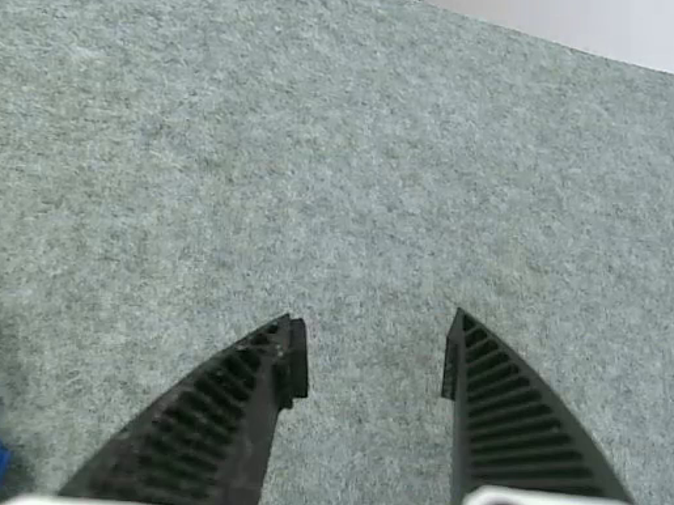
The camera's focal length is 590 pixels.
How far off is the spot at pixel <326, 493> from whoever took this picture in centimeters? Leave out the unit. 25.4
How far off is the spot at pixel <145, 321> from whoever took this picture in centimeters? Leave out the unit. 25.6
How far off is the spot at pixel <408, 169> from whoever took this picture in centimeters? Leave out the unit. 32.6
How far off is the spot at pixel <326, 395> from whoever took this picture in centimeters? Leave out the unit. 26.8
How far off is the spot at pixel <460, 87> from whoever took this picture in centimeters? Leave out the unit. 35.9
How far off is the spot at pixel <101, 152> from whoever took this picture in centimeters? Leave out the unit. 27.7
Measure the straight-line distance from the spot at pixel <326, 395> to the spot at pixel <145, 321>. I need it in centimeters. Leave out the unit. 8.6
